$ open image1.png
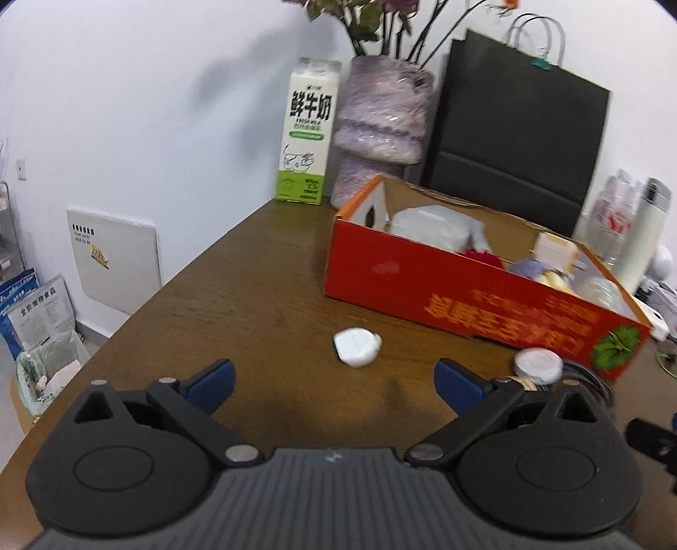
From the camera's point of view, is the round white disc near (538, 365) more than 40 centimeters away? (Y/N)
N

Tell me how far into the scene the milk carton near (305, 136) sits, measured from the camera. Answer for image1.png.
43.2 centimeters

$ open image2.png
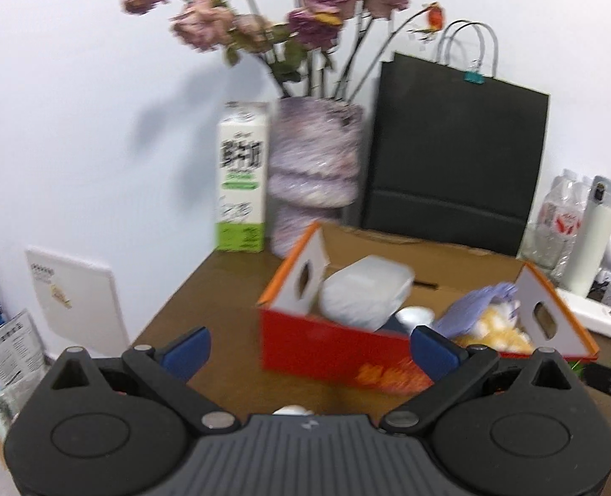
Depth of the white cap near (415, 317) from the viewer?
32.7 centimeters

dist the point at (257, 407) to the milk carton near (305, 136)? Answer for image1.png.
39.1 centimeters

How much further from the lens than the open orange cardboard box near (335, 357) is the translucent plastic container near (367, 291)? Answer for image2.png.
3.9 centimeters

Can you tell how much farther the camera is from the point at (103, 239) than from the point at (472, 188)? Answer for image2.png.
25.6 centimeters

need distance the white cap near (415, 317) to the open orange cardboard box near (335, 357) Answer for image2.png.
13.0 centimeters

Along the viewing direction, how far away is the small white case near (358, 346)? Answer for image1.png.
20.9 centimeters

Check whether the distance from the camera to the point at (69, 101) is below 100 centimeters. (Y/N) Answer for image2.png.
Y

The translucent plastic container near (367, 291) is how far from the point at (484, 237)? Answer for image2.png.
26.0 centimeters

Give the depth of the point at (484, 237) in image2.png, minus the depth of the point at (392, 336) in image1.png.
17.5 centimeters

